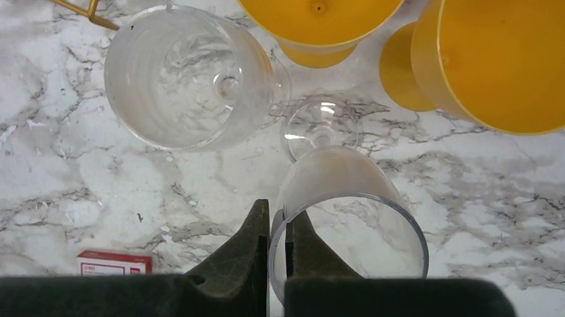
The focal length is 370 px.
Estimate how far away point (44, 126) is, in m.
0.34
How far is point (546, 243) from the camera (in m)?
0.33
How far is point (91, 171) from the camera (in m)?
0.34
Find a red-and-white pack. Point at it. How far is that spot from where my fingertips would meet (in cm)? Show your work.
Where the fingertips would meet: pixel (284, 210), depth ≈ 14.9 cm
Red-and-white pack: pixel (99, 262), depth ≈ 34.5 cm
Ahead = object depth - fingertip depth = 34.5 - 14.9 = 19.6 cm
Right of the fingertips ≈ -18.0 cm
Down from the fingertips ≈ 7.5 cm
Straight-line distance = sqrt(ahead^2 + right^2 + down^2) = sqrt(19.6^2 + (-18.0)^2 + 7.5^2) = 27.6 cm
